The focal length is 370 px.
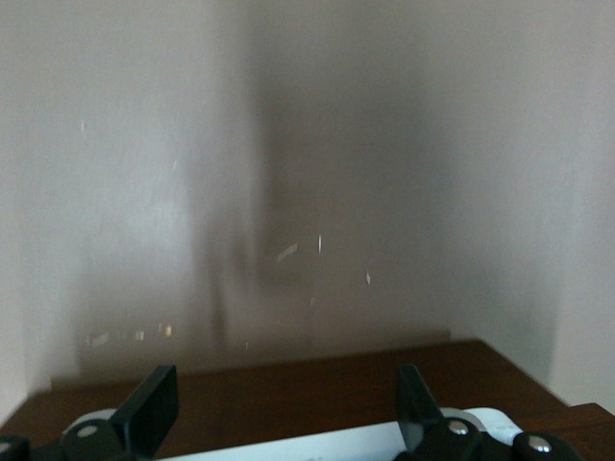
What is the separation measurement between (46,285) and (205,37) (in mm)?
187

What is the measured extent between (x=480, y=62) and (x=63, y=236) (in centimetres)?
30.7

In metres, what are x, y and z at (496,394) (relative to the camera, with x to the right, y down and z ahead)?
(0.120, 0.103, 0.238)

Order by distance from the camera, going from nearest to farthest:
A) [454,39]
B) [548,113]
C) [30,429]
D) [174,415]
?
[174,415] < [30,429] < [454,39] < [548,113]

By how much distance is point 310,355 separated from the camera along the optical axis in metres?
0.286

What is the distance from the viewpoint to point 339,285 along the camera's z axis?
0.914 ft

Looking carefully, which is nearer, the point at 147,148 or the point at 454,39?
the point at 147,148

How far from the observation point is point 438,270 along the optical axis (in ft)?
0.958

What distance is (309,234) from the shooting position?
0.266m

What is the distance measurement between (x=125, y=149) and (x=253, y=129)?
8.1cm

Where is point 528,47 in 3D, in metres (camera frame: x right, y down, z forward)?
(0.159, -0.137, 0.269)

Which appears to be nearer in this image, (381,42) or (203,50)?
(203,50)

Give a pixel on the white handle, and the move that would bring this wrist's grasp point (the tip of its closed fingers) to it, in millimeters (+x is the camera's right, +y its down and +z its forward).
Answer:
[317, 445], offset (14, 38, 12)

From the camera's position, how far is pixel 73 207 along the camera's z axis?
0.762ft

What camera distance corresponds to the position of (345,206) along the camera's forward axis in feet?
0.877

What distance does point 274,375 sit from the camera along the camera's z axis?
0.264 meters

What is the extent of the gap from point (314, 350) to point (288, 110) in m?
0.176

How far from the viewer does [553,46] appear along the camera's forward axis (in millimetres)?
273
